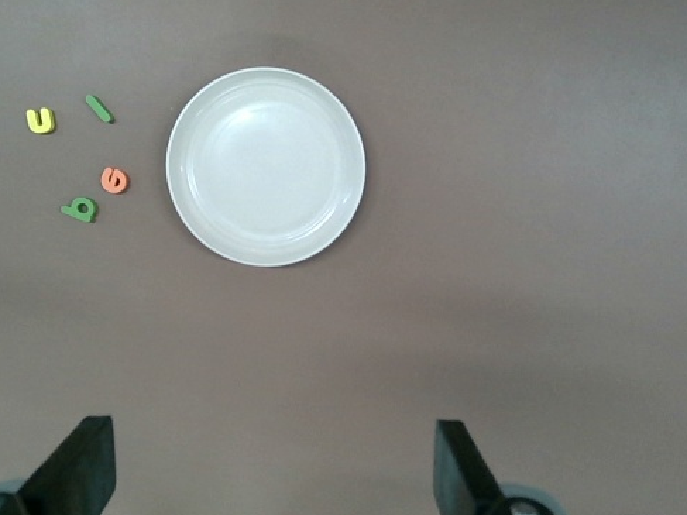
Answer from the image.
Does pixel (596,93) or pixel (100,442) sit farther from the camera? pixel (596,93)
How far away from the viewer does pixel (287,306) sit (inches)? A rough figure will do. about 23 inches
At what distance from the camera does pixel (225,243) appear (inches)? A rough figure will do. about 22 inches
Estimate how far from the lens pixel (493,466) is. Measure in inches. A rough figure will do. about 25 inches
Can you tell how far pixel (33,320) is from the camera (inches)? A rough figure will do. about 23 inches
